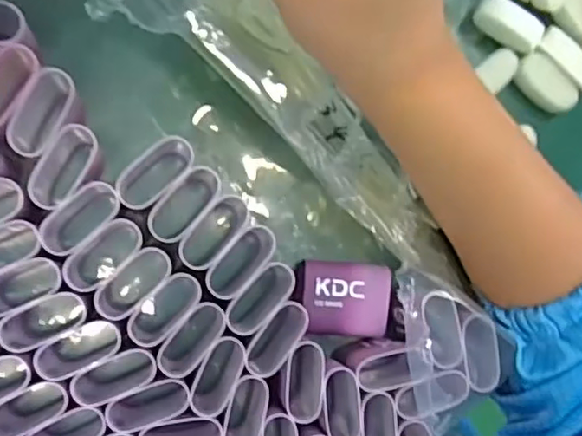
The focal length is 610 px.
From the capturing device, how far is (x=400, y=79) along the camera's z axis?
0.22 meters

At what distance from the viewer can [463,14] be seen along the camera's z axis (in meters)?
0.31

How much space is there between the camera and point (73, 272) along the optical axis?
233 mm

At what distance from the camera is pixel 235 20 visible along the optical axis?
25.6 cm

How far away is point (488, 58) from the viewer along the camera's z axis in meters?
0.31

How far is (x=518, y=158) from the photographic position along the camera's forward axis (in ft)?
0.78

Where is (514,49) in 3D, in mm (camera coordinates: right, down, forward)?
(105, -76, 311)

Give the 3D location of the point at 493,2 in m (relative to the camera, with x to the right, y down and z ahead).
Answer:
(0.093, -0.096, 0.307)

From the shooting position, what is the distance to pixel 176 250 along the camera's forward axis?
240mm

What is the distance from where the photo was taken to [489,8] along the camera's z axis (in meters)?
0.31

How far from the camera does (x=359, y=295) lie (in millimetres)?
281
